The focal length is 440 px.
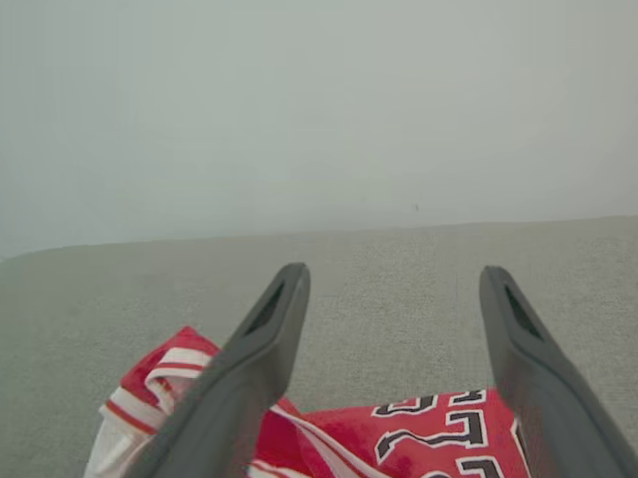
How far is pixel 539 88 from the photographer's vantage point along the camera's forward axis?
1.783 feet

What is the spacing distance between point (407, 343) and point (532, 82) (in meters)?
0.436

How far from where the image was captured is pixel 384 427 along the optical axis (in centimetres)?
22.2

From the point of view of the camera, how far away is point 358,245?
44.6 centimetres

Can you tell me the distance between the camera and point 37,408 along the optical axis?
35.0 centimetres

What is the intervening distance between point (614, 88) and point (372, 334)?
480mm

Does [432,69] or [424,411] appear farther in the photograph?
[432,69]

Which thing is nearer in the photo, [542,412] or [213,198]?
[542,412]

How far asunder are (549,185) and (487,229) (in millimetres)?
267

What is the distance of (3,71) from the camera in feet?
2.792

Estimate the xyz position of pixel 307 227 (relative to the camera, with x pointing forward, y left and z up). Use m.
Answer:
(0.800, 0.018, 0.019)

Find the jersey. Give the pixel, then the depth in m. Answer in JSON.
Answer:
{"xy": [418, 454], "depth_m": 0.201}

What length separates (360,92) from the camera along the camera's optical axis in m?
0.636

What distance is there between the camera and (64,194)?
3.194ft

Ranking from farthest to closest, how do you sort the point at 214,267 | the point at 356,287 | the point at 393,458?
1. the point at 214,267
2. the point at 356,287
3. the point at 393,458

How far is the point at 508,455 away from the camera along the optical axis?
7.70 inches

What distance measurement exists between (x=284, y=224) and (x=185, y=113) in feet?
0.811

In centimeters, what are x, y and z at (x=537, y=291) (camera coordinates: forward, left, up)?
(31.4, -16.6, -4.2)
